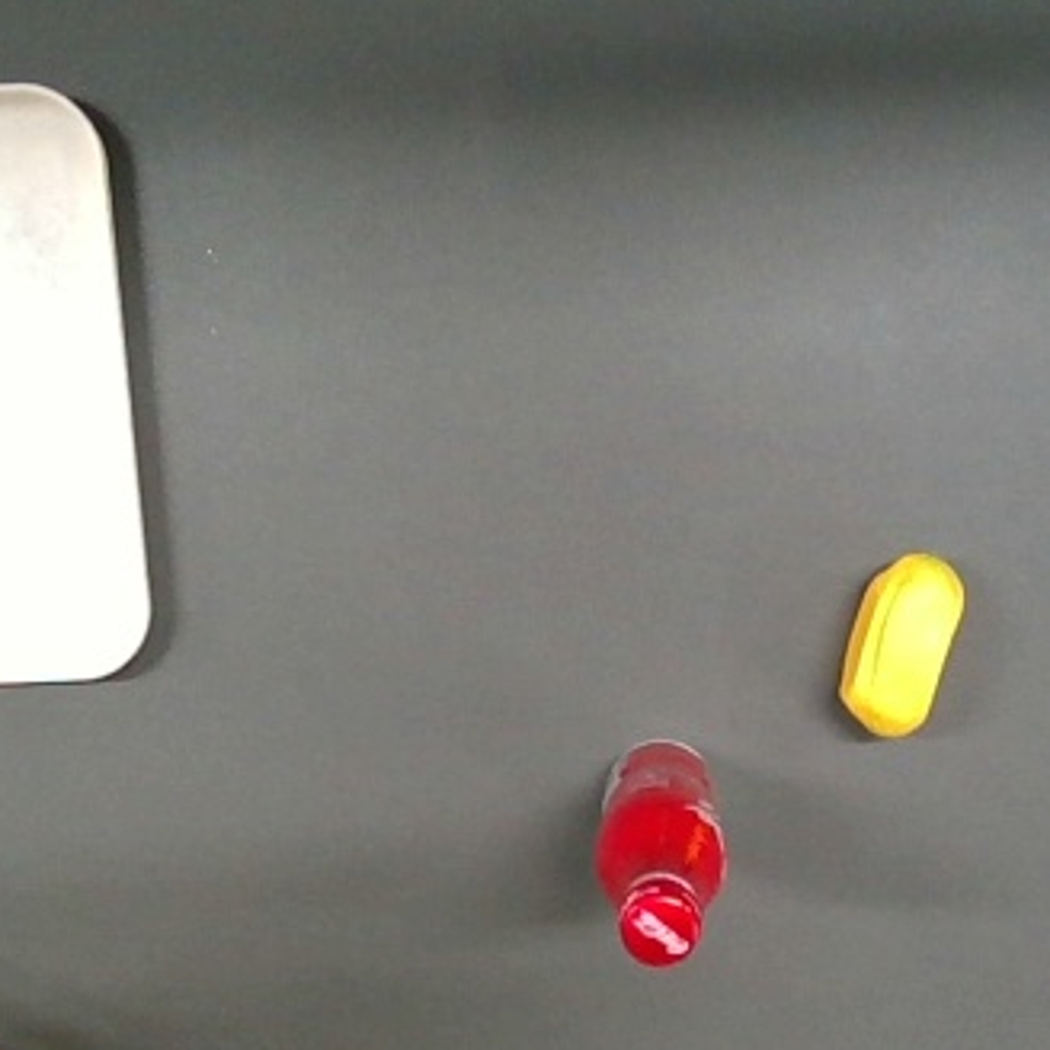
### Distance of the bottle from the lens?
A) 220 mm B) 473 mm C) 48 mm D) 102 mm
B

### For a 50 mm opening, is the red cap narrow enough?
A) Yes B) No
A

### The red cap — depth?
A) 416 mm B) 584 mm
A

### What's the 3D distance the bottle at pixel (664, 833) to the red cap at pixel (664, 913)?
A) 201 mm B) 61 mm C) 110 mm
B

